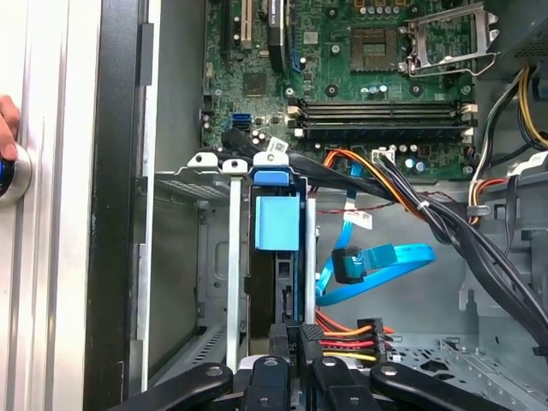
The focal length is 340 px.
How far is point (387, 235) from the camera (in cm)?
31.6
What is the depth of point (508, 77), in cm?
30.3
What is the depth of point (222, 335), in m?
0.280
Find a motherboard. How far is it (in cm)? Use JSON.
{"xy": [306, 73], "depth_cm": 31.2}
